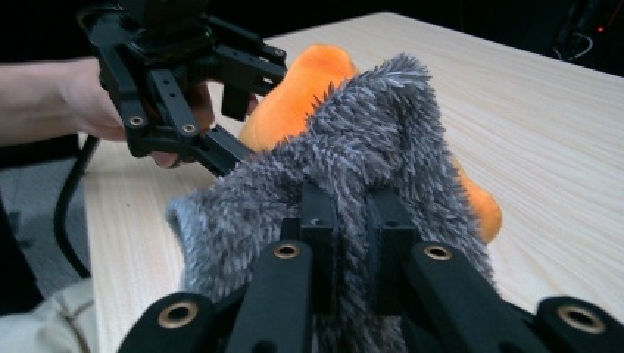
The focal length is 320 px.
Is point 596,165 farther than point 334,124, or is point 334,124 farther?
point 596,165

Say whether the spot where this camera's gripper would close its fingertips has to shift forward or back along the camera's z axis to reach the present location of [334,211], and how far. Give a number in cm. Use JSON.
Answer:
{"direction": "back", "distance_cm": 2.8}

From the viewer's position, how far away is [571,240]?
221 mm

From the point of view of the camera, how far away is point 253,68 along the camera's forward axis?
0.640ft

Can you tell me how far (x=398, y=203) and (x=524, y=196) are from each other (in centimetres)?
22.6

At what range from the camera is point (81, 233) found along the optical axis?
1.111 m

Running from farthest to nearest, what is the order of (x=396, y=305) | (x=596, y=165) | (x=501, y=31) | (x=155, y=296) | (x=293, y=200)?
(x=501, y=31) → (x=596, y=165) → (x=155, y=296) → (x=293, y=200) → (x=396, y=305)

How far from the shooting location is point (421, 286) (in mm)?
61

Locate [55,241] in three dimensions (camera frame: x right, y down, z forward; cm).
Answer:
(-89.0, 22.8, 110.1)

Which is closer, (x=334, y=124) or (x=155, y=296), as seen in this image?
(x=334, y=124)

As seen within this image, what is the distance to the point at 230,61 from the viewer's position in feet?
0.635

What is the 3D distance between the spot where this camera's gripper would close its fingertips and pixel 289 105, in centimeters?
5.1

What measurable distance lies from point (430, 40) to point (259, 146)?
50.6 centimetres

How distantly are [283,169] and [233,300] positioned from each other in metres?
0.043

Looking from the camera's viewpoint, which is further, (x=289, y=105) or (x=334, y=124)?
(x=289, y=105)

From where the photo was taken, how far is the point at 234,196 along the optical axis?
0.095 metres

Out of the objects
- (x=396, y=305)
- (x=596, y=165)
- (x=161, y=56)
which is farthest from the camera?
(x=596, y=165)

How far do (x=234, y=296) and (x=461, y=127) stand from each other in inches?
12.92

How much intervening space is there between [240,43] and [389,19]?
0.538 metres

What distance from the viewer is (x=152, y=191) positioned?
28.0 cm

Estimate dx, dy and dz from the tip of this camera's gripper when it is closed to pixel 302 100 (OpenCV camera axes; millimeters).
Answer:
(-13, -40, 28)

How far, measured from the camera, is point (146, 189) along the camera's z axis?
0.284 m

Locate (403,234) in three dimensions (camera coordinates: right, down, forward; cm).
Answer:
(2.1, 1.3, 7.2)

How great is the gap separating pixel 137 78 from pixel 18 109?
0.134 meters

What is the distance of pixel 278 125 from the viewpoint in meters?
0.139

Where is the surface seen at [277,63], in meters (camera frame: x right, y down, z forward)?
(-0.022, -0.074, 0.210)

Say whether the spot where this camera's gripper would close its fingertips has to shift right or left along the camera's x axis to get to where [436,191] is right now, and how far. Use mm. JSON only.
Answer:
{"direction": "right", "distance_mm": 29}
